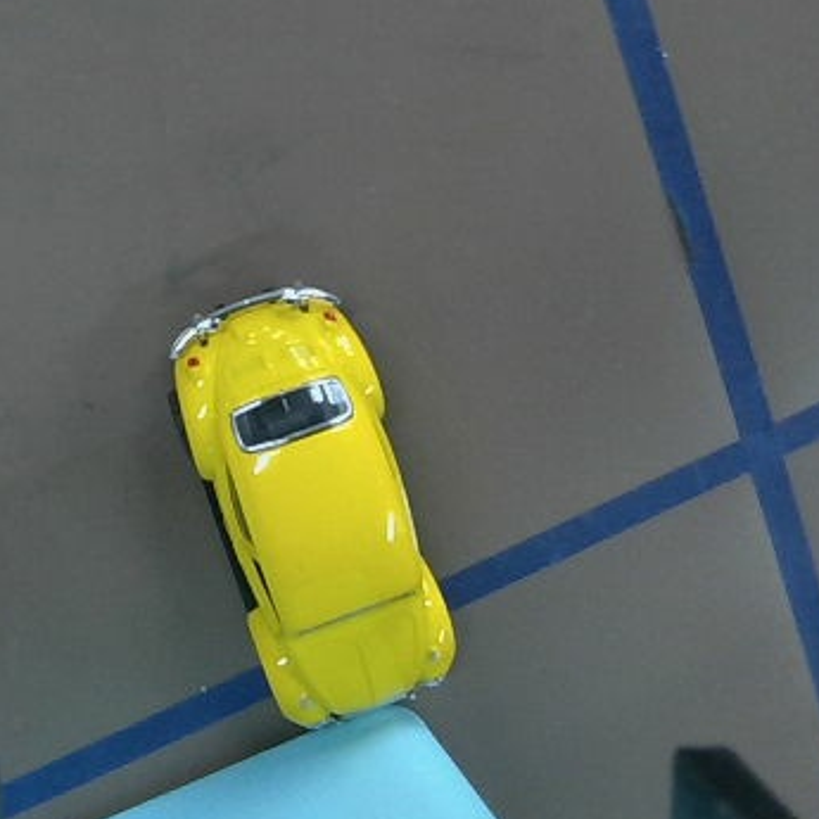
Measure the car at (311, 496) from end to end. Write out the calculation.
Real span ≈ 10.3 cm
Edges: (242, 299), (383, 703)
Span in pixels = sqrt((383 - 242)^2 + (703 - 299)^2) = 428 px
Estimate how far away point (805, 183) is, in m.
0.28
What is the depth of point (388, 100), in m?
0.26
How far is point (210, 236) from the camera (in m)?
0.26
